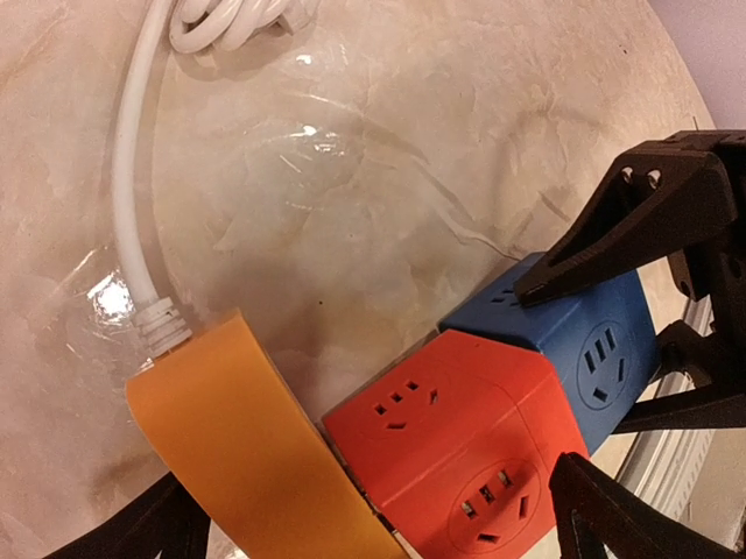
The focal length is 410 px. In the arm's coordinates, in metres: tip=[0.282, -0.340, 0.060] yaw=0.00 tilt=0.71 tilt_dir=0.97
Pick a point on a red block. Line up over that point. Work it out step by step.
Red block: pixel (451, 443)
Where the gripper would land: (379, 483)
Gap right in the picture ~ 0.015 m
Gap up in the picture ~ 0.011 m
Picture right, in the arm's axes = (cos(yaw), sin(yaw)) = (cos(0.00), sin(0.00)) = (1.000, 0.000)
Picture up, in the arm's axes = (-sin(yaw), cos(yaw)) = (0.000, 1.000)
Move = gap right * picture right + gap up * picture up = 0.015 * (1.000, 0.000) + 0.011 * (0.000, 1.000) = (0.015, 0.011) m
New position = tip + move = (0.282, -0.340) + (0.015, 0.011) = (0.297, -0.329) m
Length of the move = sqrt(0.015**2 + 0.011**2) = 0.019 m
Lined up to begin with (within 0.02 m)? 0.019 < 0.02, so yes
